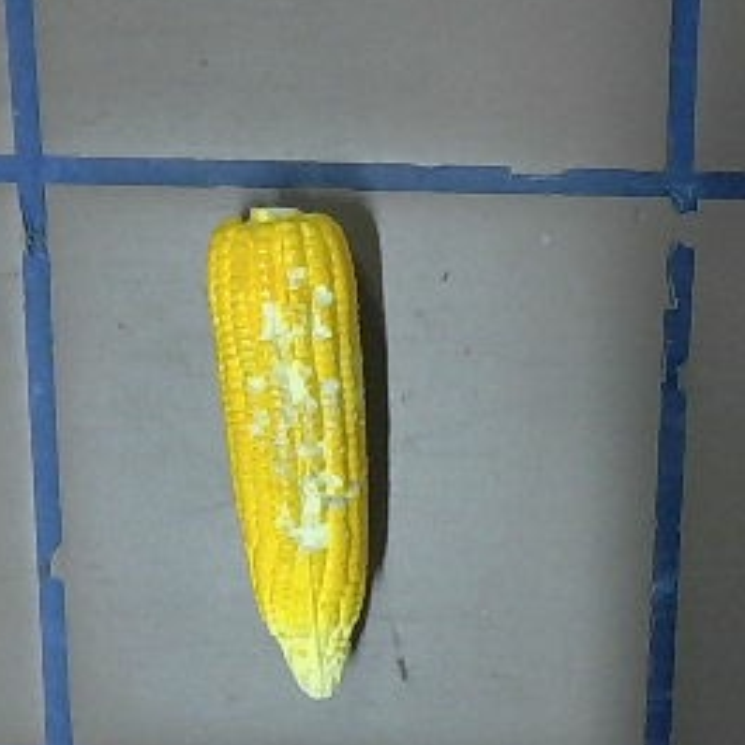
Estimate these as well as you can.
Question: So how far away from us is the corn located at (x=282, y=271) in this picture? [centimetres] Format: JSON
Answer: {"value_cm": 43.8}

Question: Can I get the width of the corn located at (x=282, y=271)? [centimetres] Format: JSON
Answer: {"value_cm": 4.7}

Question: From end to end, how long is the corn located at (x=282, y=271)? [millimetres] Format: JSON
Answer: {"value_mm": 182}

